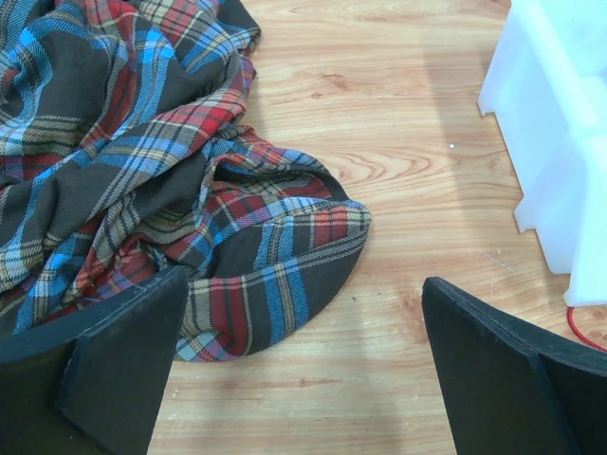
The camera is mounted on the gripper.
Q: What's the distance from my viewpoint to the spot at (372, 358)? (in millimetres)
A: 205 mm.
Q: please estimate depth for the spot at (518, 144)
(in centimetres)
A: 24.2 cm.
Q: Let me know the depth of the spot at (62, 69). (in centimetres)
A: 21.0 cm.
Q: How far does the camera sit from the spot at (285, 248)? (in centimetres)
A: 21.4 cm.
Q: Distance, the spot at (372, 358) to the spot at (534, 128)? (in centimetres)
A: 14.9 cm.
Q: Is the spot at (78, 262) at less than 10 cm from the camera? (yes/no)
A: No.
